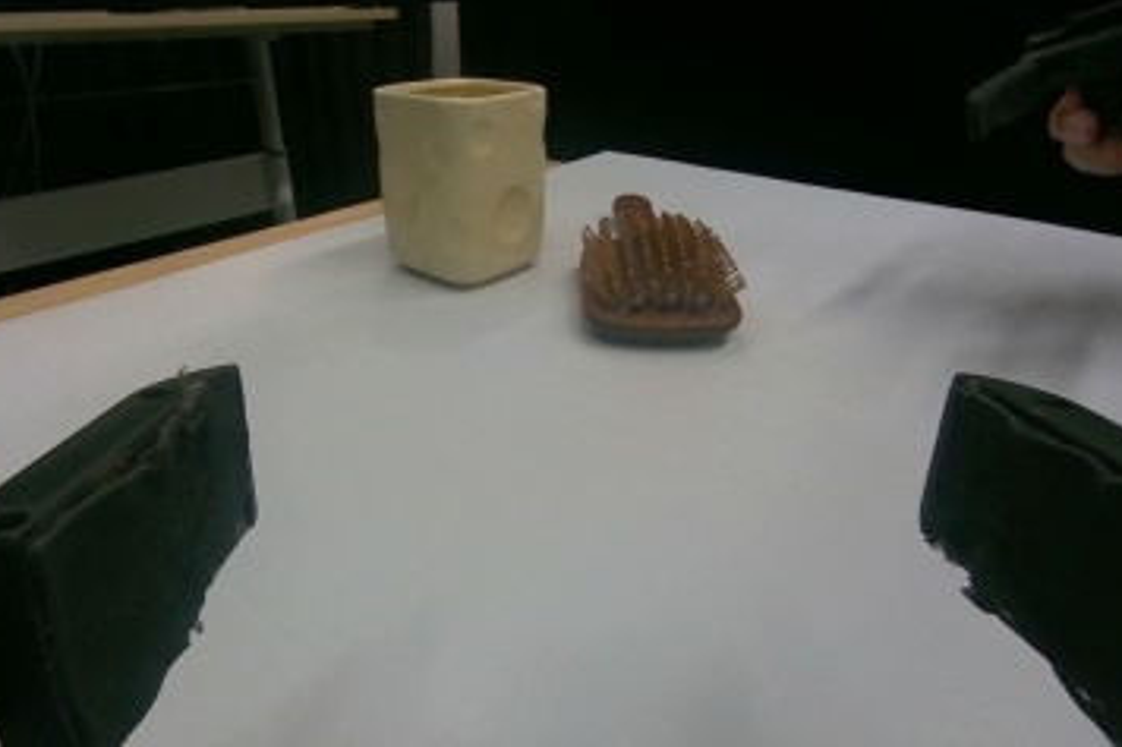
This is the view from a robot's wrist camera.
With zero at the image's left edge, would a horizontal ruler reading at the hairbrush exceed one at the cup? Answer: yes
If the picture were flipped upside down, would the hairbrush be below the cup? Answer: no
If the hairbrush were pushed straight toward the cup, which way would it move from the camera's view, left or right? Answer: left
